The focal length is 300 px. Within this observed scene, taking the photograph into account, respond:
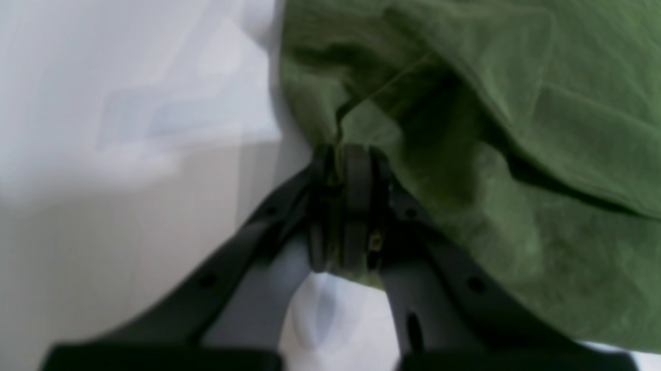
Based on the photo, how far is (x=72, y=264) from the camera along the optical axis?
0.102 metres

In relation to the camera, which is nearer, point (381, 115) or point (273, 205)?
point (273, 205)

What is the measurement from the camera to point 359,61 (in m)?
0.128

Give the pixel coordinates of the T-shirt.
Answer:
(533, 152)

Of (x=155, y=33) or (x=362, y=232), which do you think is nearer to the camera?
(x=362, y=232)

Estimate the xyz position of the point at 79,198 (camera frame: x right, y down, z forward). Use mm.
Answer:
(-89, 5, 108)

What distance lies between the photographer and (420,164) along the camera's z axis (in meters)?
0.127

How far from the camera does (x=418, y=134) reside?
0.426 ft

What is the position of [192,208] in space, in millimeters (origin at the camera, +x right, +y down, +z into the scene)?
(-50, 8, 109)

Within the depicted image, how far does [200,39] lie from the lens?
0.128 m

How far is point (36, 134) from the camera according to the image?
4.43 inches

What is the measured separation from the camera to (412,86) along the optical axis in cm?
12.7

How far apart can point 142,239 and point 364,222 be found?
0.078 metres

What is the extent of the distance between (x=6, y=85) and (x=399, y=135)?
15.7 centimetres

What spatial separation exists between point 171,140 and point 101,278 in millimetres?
53

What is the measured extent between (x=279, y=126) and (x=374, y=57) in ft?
0.167

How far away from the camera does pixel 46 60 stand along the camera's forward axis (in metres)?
0.121

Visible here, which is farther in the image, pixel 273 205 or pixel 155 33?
pixel 155 33
